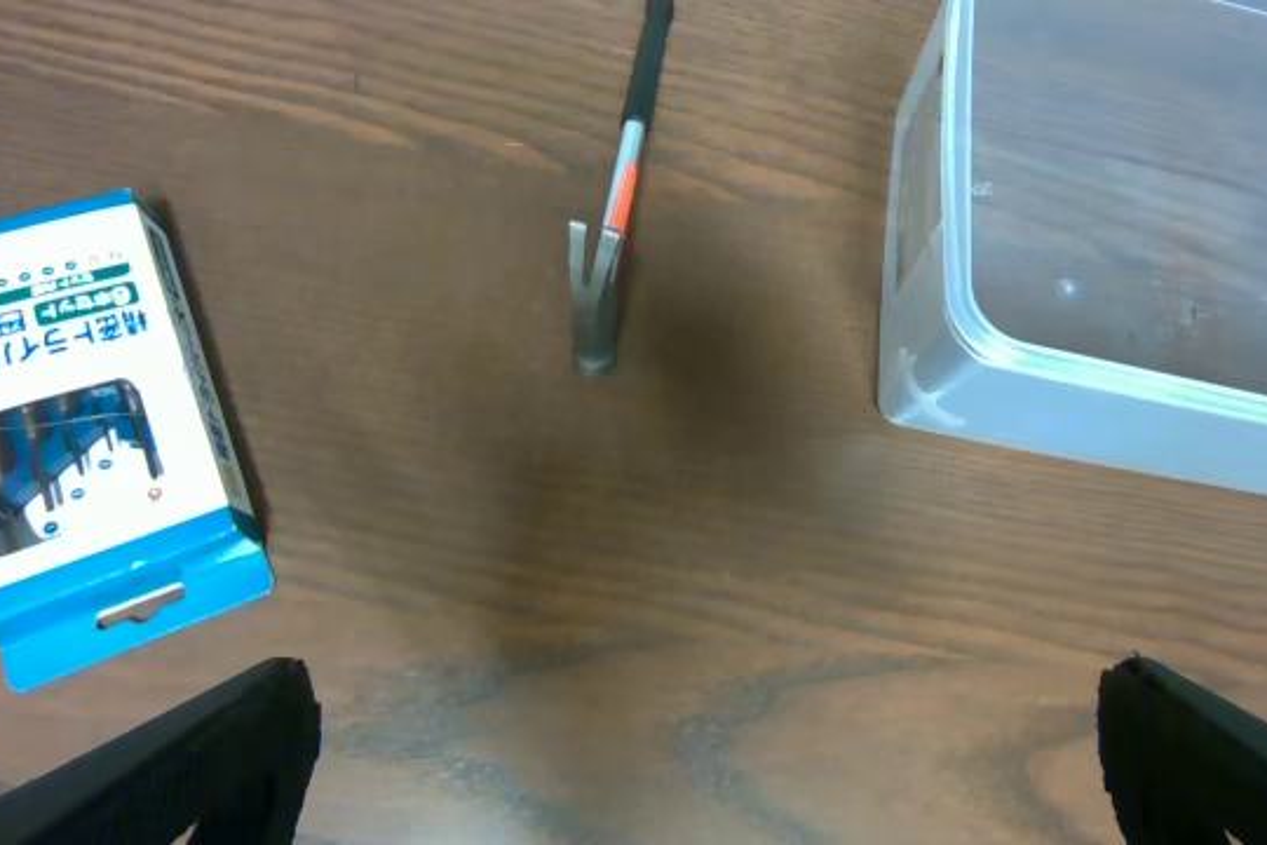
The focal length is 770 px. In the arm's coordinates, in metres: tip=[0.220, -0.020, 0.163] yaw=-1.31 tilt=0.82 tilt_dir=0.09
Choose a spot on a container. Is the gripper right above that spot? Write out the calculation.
Container: pixel (1181, 285)
Going straight down, the gripper lands at: (636, 694)
Gap right in the image ≈ 0.240 m
Gap up in the image ≈ 0.181 m
Image right, in the arm's axes = (cos(yaw), sin(yaw)) = (cos(-1.31), sin(-1.31)) = (0.258, -0.966)
Image up, in the arm's axes = (-sin(yaw), cos(yaw)) = (0.966, 0.258)
Move = gap right · image right + gap up · image up = 0.240 · (0.258, -0.966) + 0.181 · (0.966, 0.258) = (0.237, -0.185) m
Target = tip + move = (0.220, -0.020) + (0.237, -0.185) = (0.457, -0.205) m
Distance to move = √(0.237² + (-0.185)²) = 0.301 m
Lined up (within 0.02 m)? 0.301 ≥ 0.02, so no
